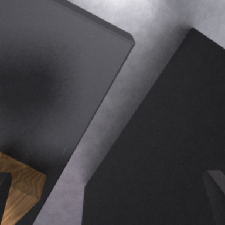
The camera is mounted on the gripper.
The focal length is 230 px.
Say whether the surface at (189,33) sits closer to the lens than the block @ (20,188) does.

No

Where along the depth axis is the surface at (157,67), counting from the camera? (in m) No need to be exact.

Approximately 0.96 meters.

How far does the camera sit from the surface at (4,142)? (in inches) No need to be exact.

The depth is 9 inches.

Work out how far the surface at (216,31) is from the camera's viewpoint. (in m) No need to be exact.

The depth is 0.89 meters.

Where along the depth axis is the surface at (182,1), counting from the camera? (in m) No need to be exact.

Somewhere near 0.83 meters.

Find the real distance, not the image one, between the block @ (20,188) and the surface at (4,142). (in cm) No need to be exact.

Around 5 centimeters, point to point.

